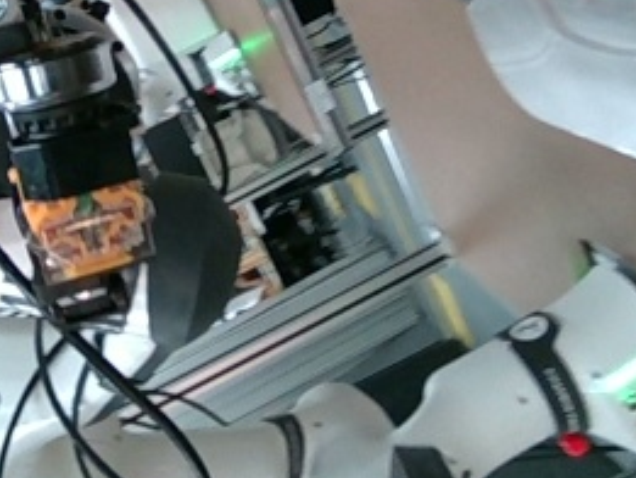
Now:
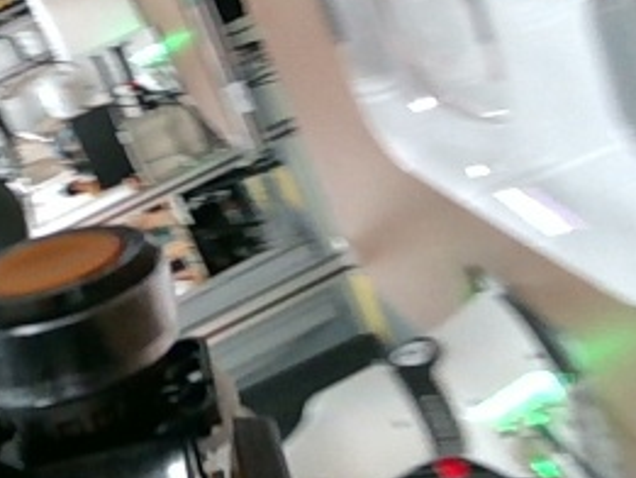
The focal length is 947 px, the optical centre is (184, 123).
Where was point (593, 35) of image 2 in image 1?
out of view
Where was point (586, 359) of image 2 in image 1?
out of view
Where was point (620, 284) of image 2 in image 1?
out of view
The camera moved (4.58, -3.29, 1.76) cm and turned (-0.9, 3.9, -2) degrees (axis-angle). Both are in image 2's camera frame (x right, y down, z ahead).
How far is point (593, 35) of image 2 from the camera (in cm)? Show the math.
Match in image 1: out of view, so can't triangulate
Depth by eye ≈ 33.0 cm
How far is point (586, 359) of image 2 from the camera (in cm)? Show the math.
Match in image 1: out of view, so can't triangulate
Depth by eye ≈ 87.0 cm
